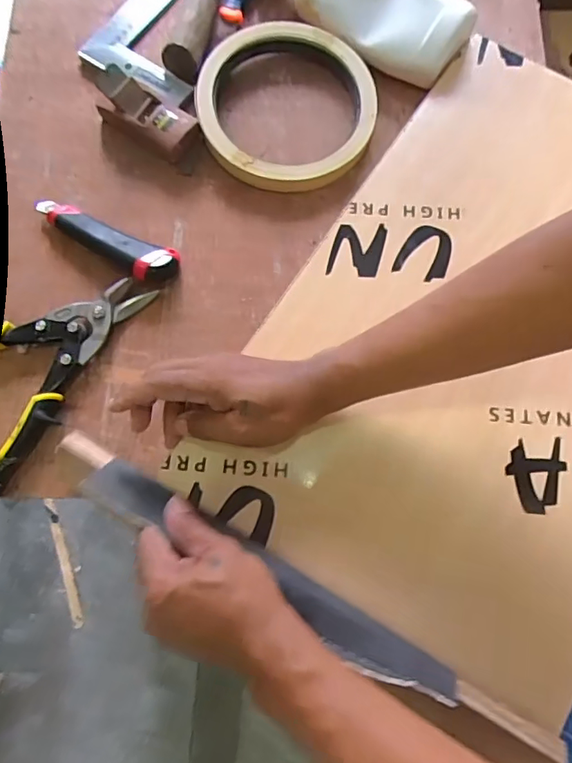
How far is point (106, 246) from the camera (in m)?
0.490
